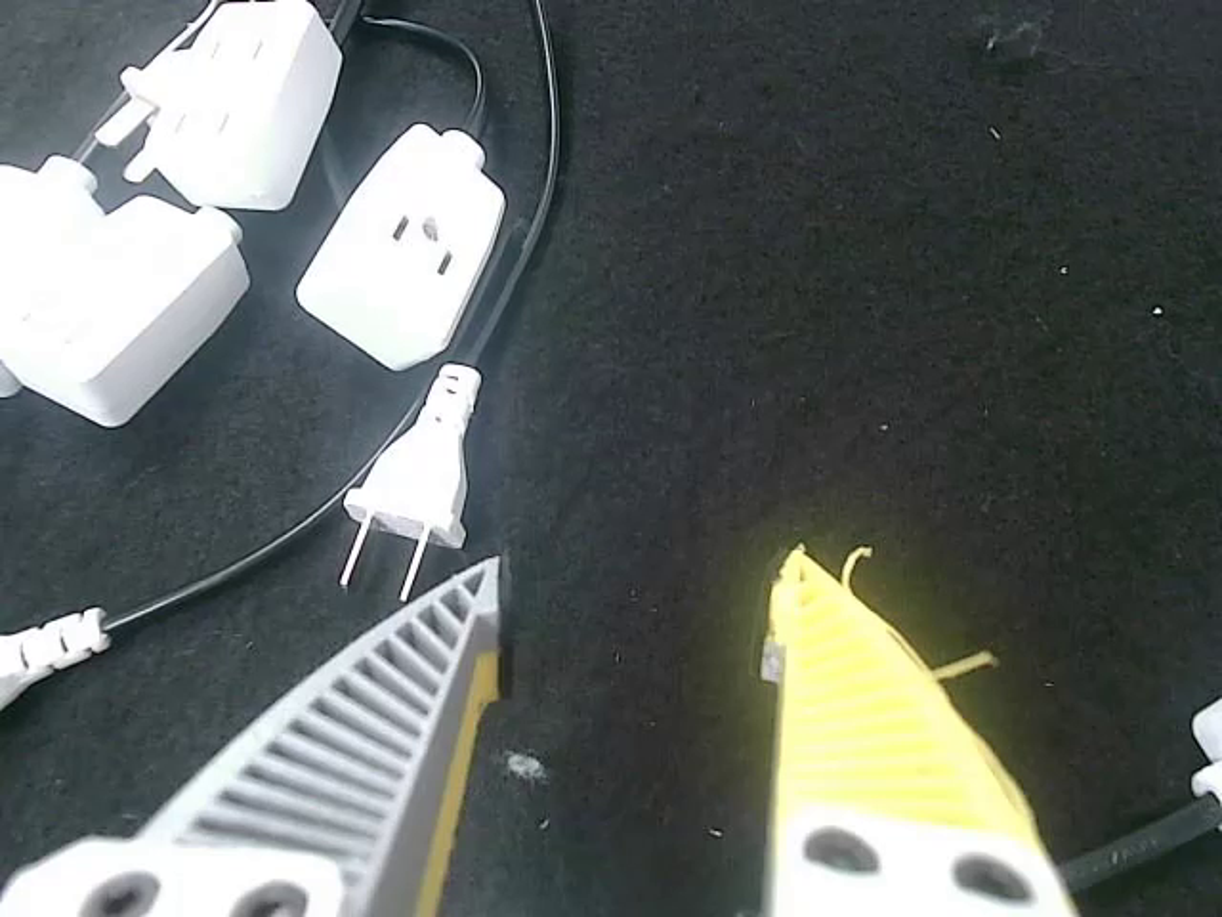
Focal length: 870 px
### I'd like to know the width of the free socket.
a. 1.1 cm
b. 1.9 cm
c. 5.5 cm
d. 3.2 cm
d

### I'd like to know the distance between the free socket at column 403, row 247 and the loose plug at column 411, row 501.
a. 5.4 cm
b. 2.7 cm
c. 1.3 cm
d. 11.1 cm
a

